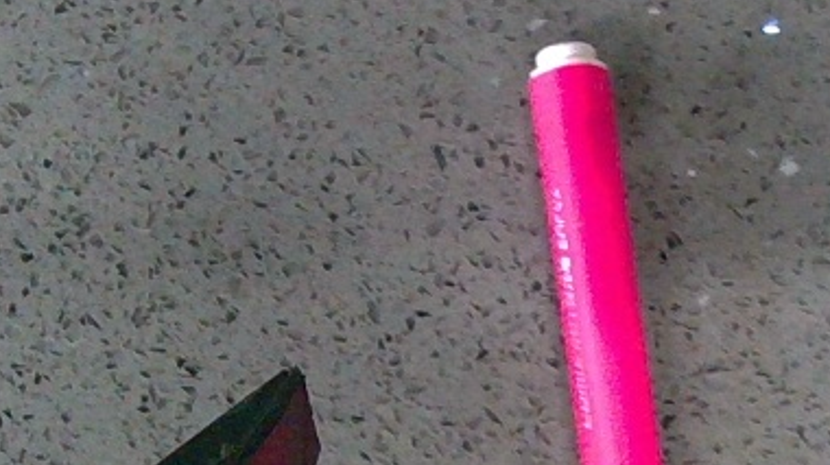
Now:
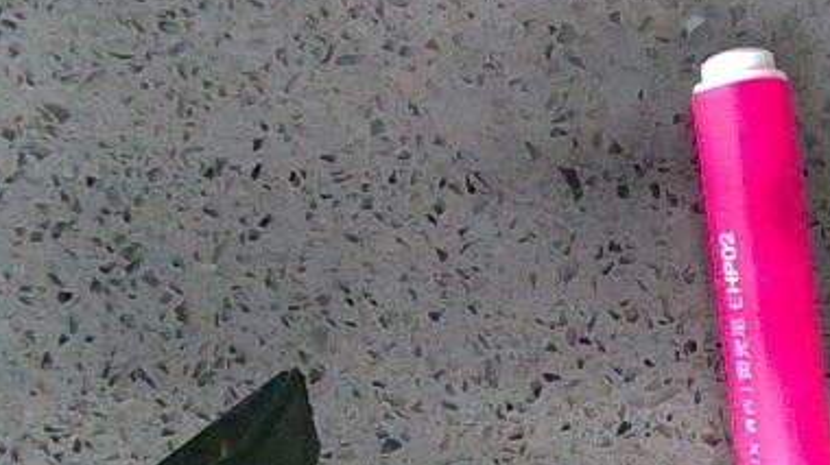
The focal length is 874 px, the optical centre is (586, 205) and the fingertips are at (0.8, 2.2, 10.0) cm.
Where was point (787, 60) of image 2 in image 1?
[612, 52]
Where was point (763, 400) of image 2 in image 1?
[586, 333]
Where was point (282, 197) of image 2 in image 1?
[203, 173]
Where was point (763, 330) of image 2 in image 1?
[586, 277]
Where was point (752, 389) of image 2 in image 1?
[578, 324]
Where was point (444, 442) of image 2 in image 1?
[336, 368]
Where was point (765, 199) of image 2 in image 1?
[588, 166]
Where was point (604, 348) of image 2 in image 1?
[465, 289]
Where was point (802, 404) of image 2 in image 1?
[619, 337]
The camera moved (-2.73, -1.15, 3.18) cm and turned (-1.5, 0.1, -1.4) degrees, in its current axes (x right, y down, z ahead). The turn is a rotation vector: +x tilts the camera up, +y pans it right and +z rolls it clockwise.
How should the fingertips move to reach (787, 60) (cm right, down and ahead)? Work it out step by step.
Same point in image 1: (612, 52)
Lens distortion: small
With the camera's turn undone = (612, 52) rotated by (1.5, -0.1, 1.4) degrees = (615, 29)
Shift in x = 615 - 787 = -172 px
Pixels from centre = 615 - 586 = 29 px
Depth = (focal length * move right - pixels from centre * move ahead) / shift = (874 * (-2.73) - 29 * 3.18) / (-172) = (-2386.02 - 92.22) / (-172) = -2478.24 / (-172) = 14.4 cm
Right of the camera = (x - centre x) * depth / focal length = (787 - 586) * 14.4 / 874 = 3.3 cm
Down from the camera = (y - centre y) * depth / focal length = (60 - 205) * 14.4 / 874 = -2.4 cm
From the fingertips = (right, down, depth) - fingertips = (3.3, -2.4, 14.4) - (0.8, 2.2, 10.0) = (2.5, -4.6, 4.4) cm
Between the fingers? no
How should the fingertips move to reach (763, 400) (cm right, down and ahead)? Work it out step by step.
Same point in image 1: (586, 333)
Lens distortion: small
With the camera's turn undone = (586, 333) rotated by (1.5, -0.1, 1.4) degrees = (582, 310)
Shift in x = 582 - 763 = -181 px
Pixels from centre = 582 - 586 = -4 px
Depth = (focal length * move right - pixels from centre * move ahead) / shift = (874 * (-2.73) - (-4) * 3.18) / (-181) = (-2386.02 - (-12.72)) / (-181) = -2373.3 / (-181) = 13.1 cm
Right of the camera = (x - centre x) * depth / focal length = (763 - 586) * 13.1 / 874 = 2.7 cm
Down from the camera = (y - centre y) * depth / focal length = (400 - 205) * 13.1 / 874 = 2.9 cm
From the fingertips = (right, down, depth) - fingertips = (2.7, 2.9, 13.1) - (0.8, 2.2, 10.0) = (1.9, 0.7, 3.1) cm
Between the fingers? no
